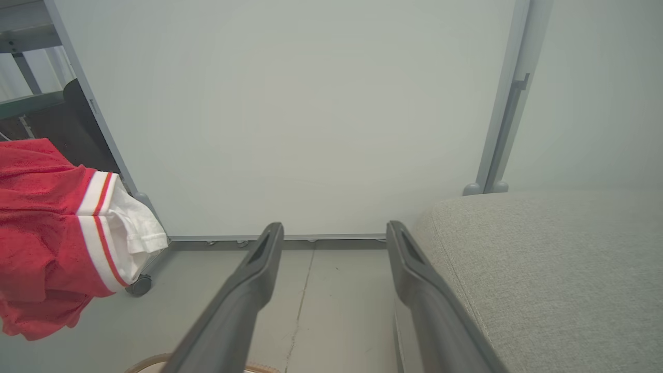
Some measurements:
Work out how far the spot at [262, 44] is from the camera's viewpoint. [metres] Just the number.
0.537

Give the 3D distance separating the spot at [416, 123] and the spot at [240, 77]. [metres] Just the number.
0.425

Estimate how far from the lens the spot at [240, 77] is. [metres] Just the number.
0.573

Tell me the depth offset from the spot at [416, 123] to the spot at [202, 288]. [metres] Just the number.
0.127

Checking: how far is the spot at [260, 64] from my camera right now, in metres? Just the number.
0.558

